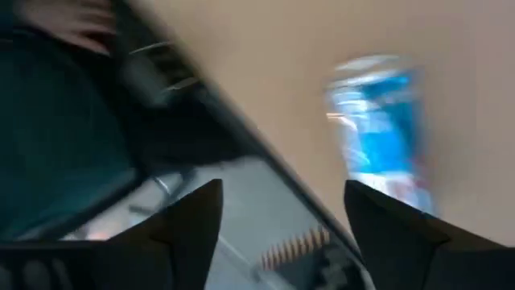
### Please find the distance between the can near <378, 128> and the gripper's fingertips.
4.4 inches

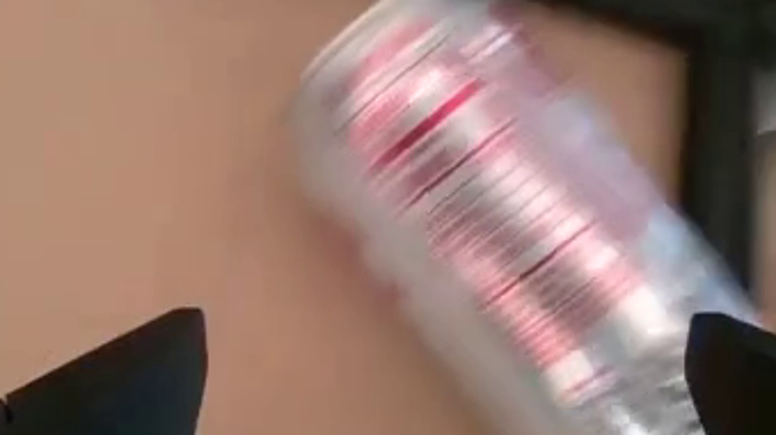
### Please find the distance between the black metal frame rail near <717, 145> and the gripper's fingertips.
6.3 inches

